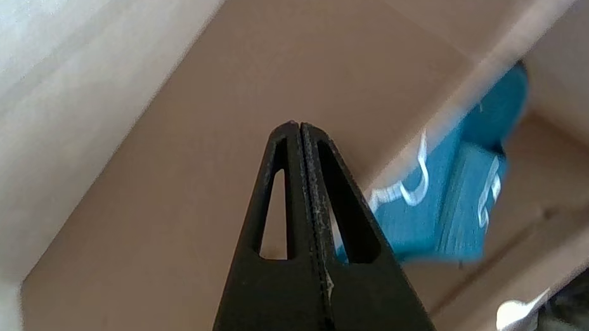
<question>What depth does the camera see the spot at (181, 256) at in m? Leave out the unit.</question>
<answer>0.171</answer>
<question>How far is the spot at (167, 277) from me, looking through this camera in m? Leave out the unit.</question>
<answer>0.171</answer>
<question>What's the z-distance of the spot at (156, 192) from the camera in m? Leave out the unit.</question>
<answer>0.192</answer>
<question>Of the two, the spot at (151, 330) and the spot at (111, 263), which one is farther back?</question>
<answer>spot at (111, 263)</answer>
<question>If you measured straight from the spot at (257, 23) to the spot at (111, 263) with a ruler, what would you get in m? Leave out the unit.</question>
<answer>0.135</answer>
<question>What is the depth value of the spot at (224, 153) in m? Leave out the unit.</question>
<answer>0.175</answer>
